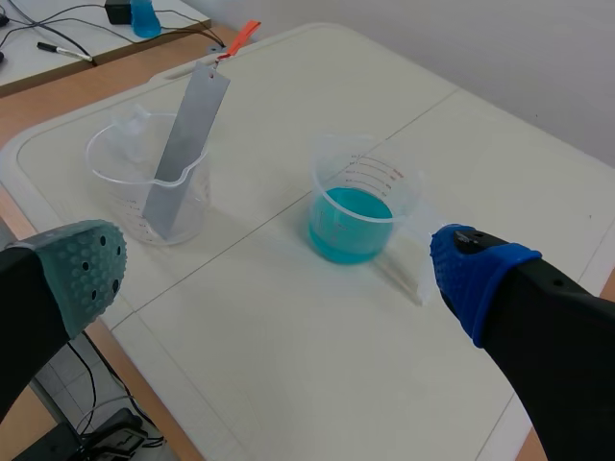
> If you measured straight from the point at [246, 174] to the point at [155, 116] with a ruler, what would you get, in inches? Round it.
4 inches.
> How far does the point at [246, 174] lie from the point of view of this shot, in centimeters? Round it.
41 centimeters.
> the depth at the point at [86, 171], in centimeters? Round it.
38 centimeters.
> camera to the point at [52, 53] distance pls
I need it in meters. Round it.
0.85 meters.
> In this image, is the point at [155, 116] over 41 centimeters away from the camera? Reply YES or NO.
NO.
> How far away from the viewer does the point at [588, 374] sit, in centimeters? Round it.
6 centimeters.
